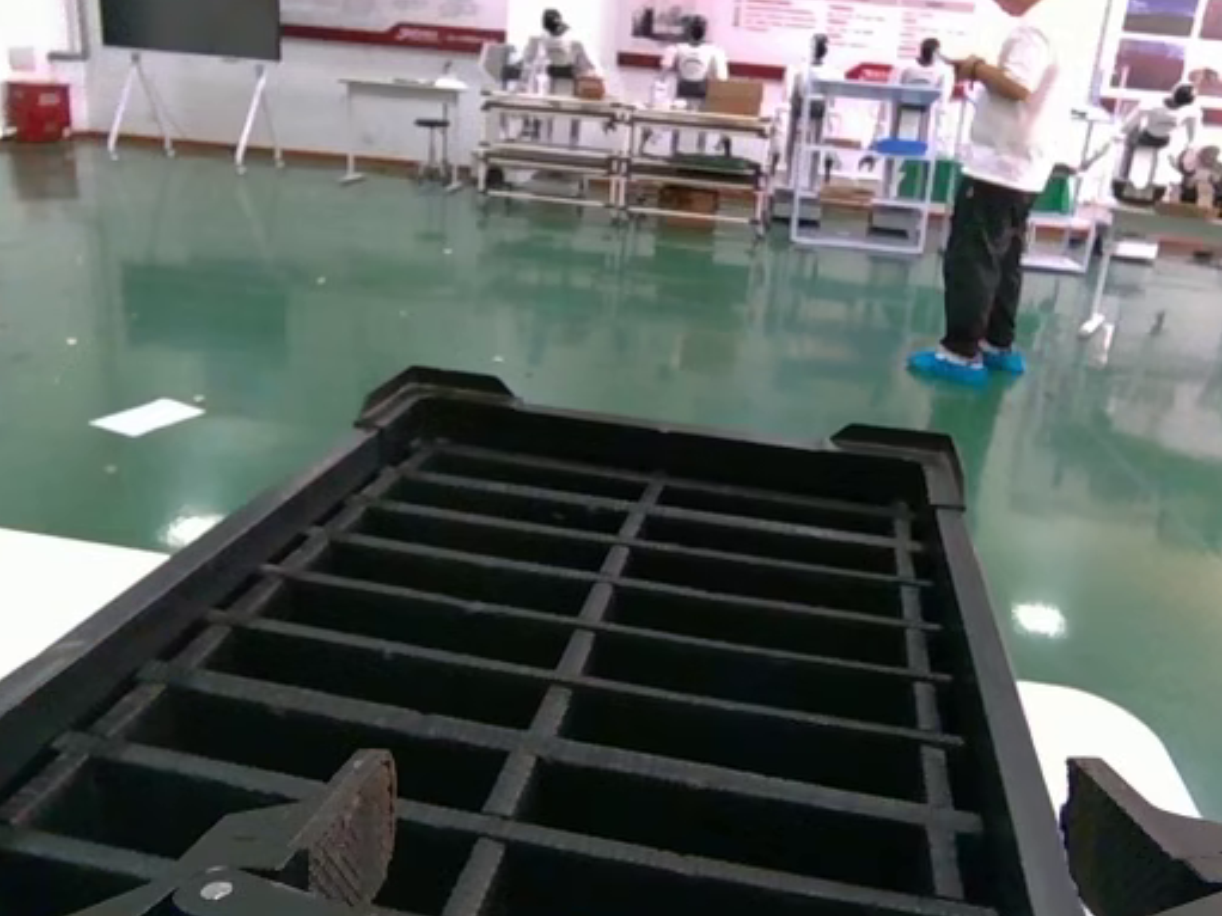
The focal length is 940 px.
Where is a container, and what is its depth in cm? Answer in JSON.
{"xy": [622, 587], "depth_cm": 42.9}
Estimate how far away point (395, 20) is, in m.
6.478
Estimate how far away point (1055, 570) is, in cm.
236.9
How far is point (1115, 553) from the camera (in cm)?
248.7
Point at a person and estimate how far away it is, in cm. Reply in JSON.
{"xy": [996, 159], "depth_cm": 321.5}
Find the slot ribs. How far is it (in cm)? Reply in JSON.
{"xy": [728, 878], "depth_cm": 27.2}
